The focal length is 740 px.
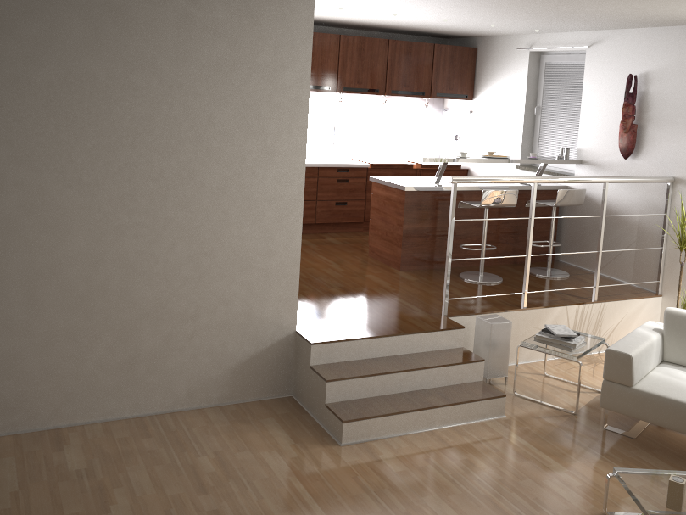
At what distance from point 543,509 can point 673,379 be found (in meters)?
1.41

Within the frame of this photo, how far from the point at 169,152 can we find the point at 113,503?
193 cm

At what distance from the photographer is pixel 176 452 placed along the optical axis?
434 centimetres

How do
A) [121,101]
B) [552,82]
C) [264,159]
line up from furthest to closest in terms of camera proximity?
[552,82] > [264,159] > [121,101]

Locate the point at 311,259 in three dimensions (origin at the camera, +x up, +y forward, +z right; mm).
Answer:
(-10, 7154, -301)

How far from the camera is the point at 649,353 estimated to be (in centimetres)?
493

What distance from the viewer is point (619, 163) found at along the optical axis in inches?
274

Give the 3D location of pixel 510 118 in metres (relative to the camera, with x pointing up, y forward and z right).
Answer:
(1.57, 8.29, 1.90)

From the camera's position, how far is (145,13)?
4.17m

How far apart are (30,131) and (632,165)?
17.1 feet

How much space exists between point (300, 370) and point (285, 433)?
0.51m

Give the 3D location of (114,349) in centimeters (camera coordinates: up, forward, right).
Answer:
(-54, 457, -138)

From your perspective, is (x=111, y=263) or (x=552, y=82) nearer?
(x=111, y=263)

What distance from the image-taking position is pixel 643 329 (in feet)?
17.0

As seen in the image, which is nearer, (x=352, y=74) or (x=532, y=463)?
(x=532, y=463)

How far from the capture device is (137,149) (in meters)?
4.34

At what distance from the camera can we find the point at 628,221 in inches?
273

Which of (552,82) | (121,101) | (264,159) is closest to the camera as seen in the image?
(121,101)

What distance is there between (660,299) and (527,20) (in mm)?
2739

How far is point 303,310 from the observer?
18.2ft

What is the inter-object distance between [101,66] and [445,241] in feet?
12.7

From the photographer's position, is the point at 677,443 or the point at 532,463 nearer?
the point at 532,463

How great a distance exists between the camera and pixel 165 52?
4.28m
